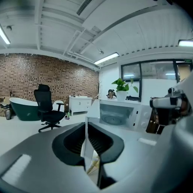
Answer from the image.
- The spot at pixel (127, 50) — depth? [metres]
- The spot at pixel (127, 50) sits about 1.929 m away.
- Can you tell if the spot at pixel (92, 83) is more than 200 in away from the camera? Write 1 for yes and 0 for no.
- 0
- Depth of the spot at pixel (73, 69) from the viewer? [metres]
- Roughly 2.438 m.
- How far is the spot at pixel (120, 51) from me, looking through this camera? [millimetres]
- I'd estimate 2036 mm.
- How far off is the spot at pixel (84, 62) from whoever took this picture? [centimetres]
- 278.9 cm from the camera.
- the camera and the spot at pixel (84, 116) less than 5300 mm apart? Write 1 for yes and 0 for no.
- 1
